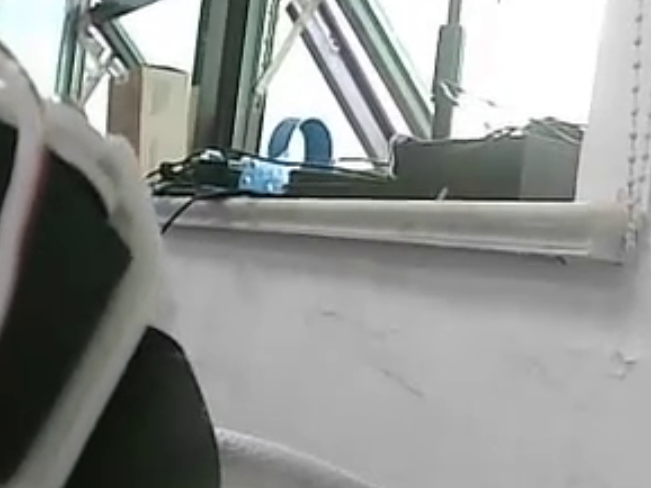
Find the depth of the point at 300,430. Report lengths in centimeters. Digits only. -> 80.0
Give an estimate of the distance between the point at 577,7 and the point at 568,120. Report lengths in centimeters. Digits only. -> 17.6
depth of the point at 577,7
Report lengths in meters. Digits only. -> 0.783
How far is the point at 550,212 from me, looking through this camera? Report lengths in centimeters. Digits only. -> 54.4
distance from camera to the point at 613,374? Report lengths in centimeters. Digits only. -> 52.8
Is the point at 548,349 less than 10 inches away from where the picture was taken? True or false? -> False.
